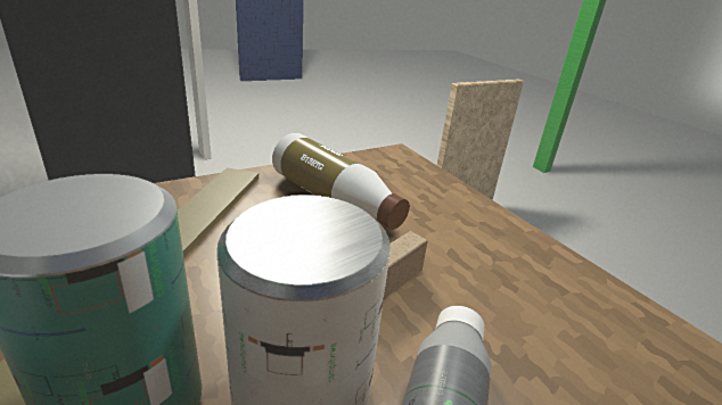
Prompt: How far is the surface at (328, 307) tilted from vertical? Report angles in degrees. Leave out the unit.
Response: 0

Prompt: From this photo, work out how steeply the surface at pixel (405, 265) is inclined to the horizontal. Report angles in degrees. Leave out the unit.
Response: 90

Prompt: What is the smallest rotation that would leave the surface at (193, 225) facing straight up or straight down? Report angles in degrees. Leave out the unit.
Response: 0

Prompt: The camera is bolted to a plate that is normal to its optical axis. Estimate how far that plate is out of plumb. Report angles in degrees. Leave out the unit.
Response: 30

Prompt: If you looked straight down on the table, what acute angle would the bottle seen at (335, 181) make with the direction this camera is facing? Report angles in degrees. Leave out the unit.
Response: 48

